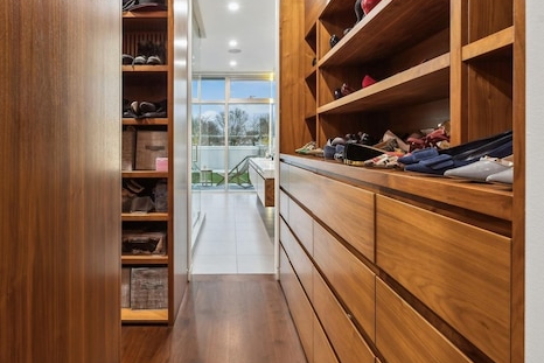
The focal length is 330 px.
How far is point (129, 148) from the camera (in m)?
2.19
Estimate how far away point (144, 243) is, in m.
2.15
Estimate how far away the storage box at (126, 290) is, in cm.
215.2
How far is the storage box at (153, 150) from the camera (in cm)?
218.9
